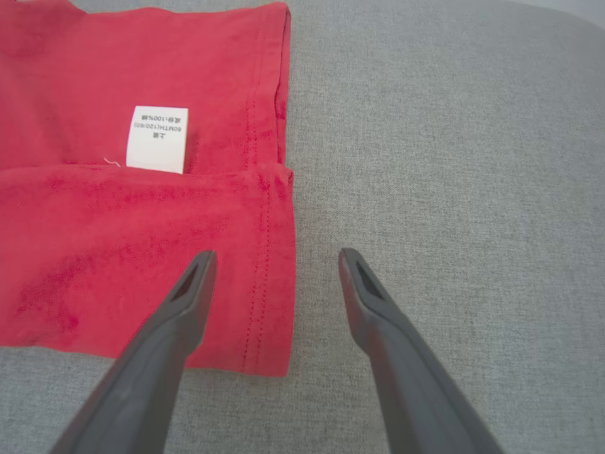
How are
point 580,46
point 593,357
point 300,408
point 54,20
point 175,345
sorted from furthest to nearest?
point 580,46
point 54,20
point 593,357
point 300,408
point 175,345

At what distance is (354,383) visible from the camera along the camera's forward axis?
0.135 m

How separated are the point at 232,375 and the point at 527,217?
0.593ft

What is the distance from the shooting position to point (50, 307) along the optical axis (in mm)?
134

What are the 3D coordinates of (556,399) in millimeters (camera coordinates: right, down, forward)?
(121, 82, 141)

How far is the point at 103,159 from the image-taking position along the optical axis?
6.72 inches

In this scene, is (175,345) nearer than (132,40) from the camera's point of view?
Yes

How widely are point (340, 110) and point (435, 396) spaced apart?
6.98 inches

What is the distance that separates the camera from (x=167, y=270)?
5.69 inches

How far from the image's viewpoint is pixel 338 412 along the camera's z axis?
0.428ft

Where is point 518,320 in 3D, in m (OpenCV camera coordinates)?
(0.108, 0.047, 0.153)

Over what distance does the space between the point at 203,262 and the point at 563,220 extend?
7.94 inches

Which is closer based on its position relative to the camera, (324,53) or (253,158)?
(253,158)

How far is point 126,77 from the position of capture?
197 millimetres

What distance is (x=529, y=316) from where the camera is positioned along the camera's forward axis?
155 millimetres

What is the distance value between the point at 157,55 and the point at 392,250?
19.9cm

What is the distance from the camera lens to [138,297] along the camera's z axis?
13.9 cm

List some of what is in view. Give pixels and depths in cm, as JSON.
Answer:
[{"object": "hem", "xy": [268, 277], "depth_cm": 14.6}]
